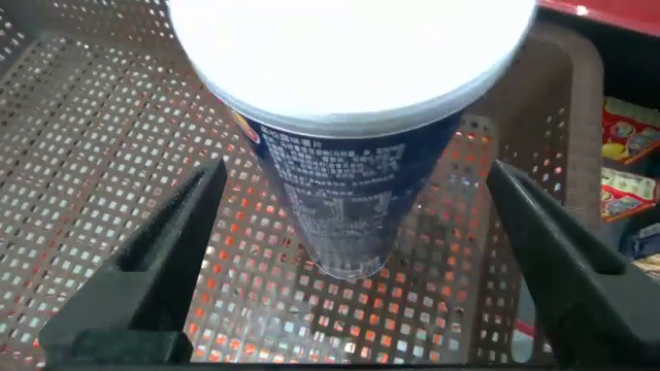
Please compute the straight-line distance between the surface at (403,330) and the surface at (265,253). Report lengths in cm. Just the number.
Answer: 11.5
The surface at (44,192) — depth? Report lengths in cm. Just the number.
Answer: 29.3
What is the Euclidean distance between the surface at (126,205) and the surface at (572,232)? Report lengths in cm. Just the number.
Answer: 30.6
